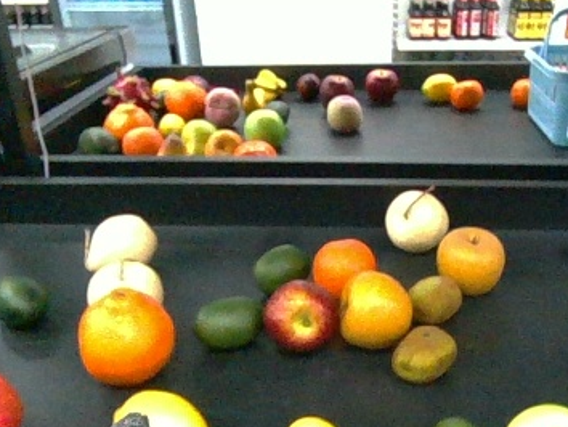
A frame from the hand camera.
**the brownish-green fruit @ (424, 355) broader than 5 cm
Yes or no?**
yes

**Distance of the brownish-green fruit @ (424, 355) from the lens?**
Approximately 69.4 cm.

